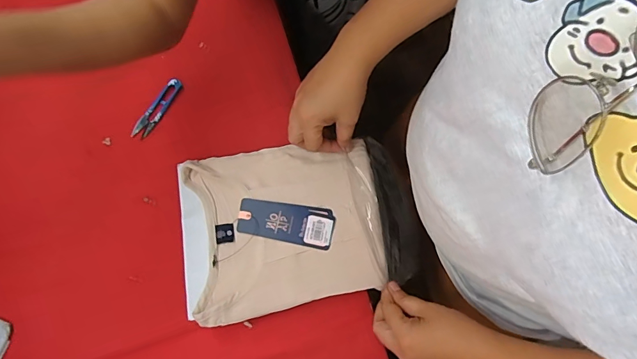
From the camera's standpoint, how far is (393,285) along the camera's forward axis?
19.16 inches

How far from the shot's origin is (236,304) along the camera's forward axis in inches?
18.76

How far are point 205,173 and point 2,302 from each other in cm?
30.5

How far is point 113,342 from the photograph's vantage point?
501 millimetres

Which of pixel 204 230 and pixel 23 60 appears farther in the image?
pixel 204 230

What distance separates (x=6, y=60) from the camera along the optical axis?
0.35 m

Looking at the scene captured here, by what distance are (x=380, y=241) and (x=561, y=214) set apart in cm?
29.8

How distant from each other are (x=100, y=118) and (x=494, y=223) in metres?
0.54

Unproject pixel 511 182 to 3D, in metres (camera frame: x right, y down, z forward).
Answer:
(0.125, 0.002, 0.251)

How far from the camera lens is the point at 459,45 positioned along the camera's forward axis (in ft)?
0.88

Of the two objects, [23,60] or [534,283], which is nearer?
[534,283]

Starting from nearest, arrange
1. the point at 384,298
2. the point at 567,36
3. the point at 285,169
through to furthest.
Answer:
the point at 567,36 < the point at 384,298 < the point at 285,169

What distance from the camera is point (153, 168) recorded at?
22.37 inches

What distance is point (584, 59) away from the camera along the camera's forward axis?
189 millimetres

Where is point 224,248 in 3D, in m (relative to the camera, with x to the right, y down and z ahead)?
(-0.120, 0.089, 0.502)

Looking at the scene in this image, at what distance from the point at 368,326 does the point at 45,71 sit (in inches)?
17.78

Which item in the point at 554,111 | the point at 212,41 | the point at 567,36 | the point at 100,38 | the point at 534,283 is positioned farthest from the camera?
the point at 212,41

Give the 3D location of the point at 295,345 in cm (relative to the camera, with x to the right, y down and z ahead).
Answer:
(-3.0, 21.1, 49.5)

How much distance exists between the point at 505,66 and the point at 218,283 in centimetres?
39.7

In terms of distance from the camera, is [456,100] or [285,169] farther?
[285,169]

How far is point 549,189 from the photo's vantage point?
22.0 centimetres

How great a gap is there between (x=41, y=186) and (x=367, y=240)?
0.45 metres

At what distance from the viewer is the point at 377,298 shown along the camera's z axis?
50.3 centimetres
